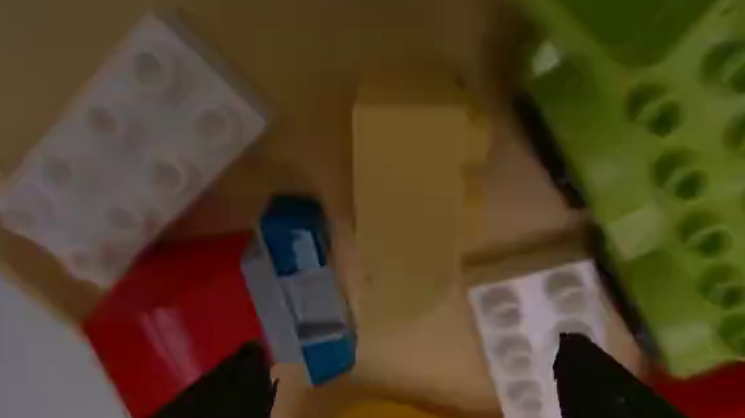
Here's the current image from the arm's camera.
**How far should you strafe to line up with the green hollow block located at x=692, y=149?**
Close to 5.4 centimetres to the right.

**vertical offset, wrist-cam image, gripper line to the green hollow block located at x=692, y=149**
You need 3.5 centimetres up.

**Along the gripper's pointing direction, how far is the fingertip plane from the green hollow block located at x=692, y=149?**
2.1 centimetres along the approach axis.

